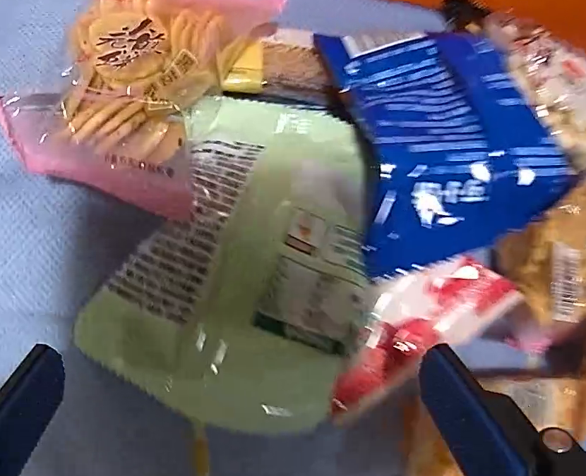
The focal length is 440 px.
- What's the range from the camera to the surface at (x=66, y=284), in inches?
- 5.3 in
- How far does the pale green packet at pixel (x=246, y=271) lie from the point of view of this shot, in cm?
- 12.0 cm
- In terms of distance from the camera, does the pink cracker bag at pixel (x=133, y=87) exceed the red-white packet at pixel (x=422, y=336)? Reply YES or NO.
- NO
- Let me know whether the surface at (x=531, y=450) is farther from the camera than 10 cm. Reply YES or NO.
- NO
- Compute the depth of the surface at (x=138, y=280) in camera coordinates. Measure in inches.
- 4.6 in
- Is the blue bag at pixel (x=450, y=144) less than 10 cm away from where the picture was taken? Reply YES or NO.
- NO
